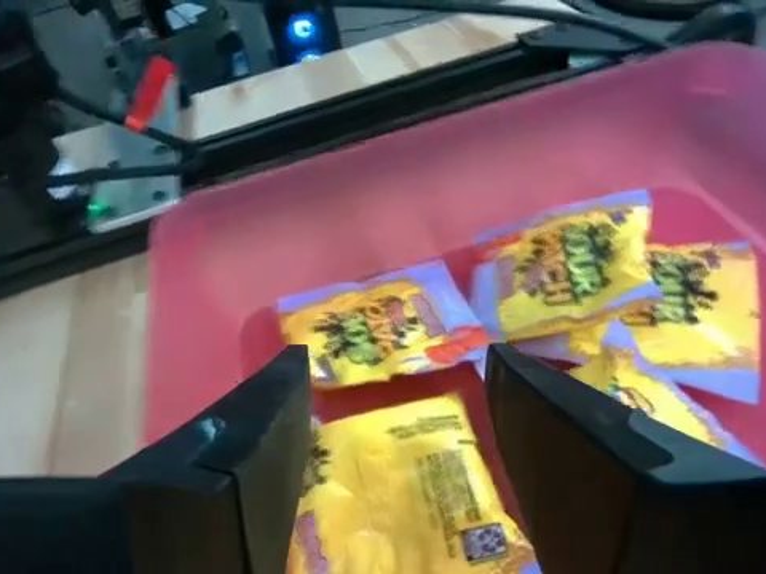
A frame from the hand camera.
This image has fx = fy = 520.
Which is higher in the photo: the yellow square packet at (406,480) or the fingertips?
The fingertips.
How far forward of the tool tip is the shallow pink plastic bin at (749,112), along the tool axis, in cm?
12.9 cm.
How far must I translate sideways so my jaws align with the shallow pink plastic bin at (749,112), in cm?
15.0 cm right.
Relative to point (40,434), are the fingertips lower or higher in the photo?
Higher.
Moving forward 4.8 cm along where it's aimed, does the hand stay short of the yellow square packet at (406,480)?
No.
